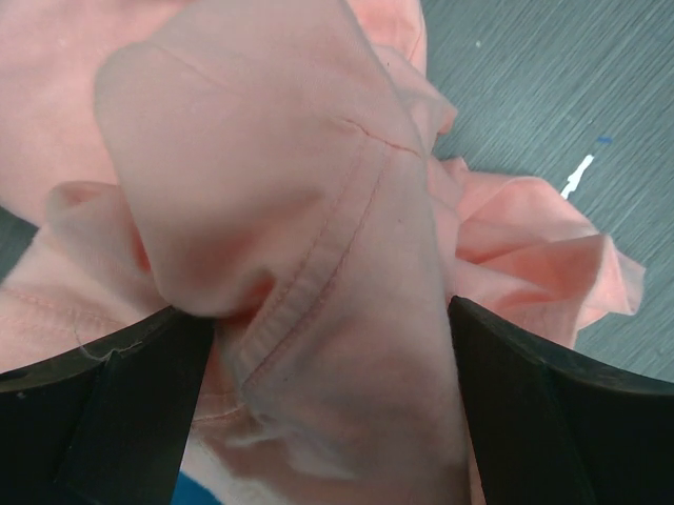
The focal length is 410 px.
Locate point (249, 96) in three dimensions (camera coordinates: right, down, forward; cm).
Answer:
(-2.3, -4.1, 10.7)

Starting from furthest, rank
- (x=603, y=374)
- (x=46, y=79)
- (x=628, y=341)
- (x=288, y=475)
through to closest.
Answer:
(x=628, y=341)
(x=46, y=79)
(x=288, y=475)
(x=603, y=374)

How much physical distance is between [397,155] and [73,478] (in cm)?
9.3

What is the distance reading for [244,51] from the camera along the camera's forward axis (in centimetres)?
10.9

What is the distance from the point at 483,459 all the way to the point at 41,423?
104mm

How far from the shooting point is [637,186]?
22.2cm

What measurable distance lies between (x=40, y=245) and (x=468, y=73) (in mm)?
215

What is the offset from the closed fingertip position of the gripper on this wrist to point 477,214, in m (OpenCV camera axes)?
(0.077, -0.038, 0.071)

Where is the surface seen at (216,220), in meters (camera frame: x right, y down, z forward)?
(-0.031, -0.009, 0.107)

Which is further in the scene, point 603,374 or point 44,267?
point 44,267

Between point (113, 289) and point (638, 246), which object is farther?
point (638, 246)

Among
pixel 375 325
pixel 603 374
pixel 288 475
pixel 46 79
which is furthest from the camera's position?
pixel 46 79

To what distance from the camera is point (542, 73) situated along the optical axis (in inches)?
8.55

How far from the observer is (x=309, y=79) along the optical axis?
0.348 ft

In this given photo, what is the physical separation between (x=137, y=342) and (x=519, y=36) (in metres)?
0.230

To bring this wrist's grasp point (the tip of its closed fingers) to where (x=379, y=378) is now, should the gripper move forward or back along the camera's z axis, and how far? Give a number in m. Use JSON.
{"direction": "back", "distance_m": 0.045}

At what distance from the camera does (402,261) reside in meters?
0.101

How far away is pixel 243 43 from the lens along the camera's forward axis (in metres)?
0.109

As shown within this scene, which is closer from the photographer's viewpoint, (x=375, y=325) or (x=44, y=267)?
(x=375, y=325)

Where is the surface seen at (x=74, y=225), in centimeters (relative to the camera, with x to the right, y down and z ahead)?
(-8.8, -0.9, 13.6)

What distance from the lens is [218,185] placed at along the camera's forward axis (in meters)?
0.106

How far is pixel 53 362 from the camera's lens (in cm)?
8.2

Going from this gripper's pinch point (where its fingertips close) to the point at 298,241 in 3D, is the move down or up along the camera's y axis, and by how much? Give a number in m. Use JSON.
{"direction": "up", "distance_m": 0.020}

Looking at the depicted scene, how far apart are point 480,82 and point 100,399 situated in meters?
0.225

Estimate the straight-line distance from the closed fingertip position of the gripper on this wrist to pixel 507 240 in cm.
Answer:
11.2

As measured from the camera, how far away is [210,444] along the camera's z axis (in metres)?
0.129

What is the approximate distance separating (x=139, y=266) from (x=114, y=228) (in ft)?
0.049
